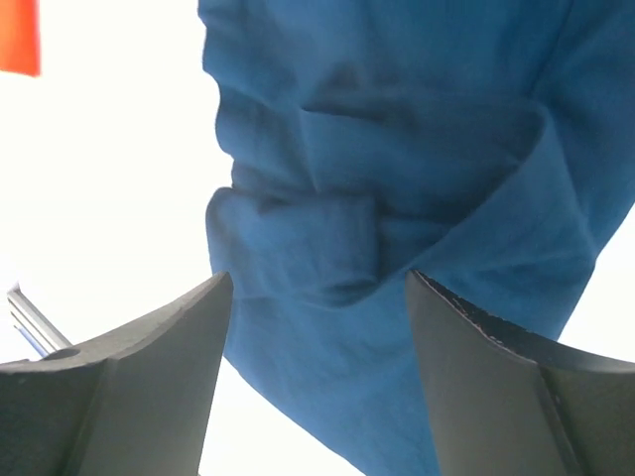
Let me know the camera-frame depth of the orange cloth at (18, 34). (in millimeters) 356 millimeters
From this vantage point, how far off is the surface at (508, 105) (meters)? 0.144 meters
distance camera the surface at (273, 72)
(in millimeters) 199 millimeters
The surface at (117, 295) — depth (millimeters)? 418 millimeters
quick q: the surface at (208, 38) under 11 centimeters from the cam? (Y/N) N
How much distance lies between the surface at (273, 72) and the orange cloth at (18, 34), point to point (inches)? 12.5 inches
